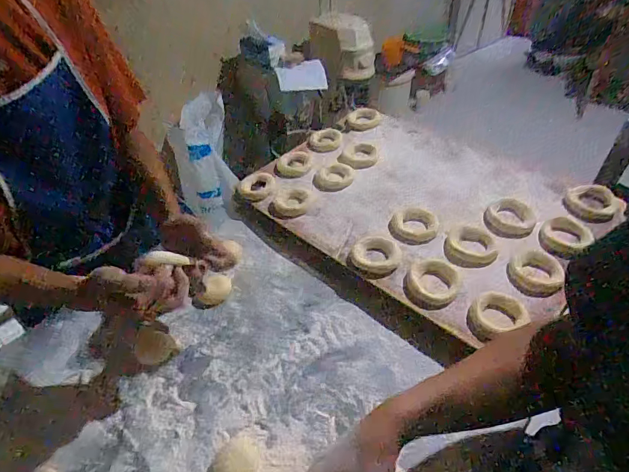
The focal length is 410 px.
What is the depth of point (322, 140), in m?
0.877
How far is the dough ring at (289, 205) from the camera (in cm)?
75.0
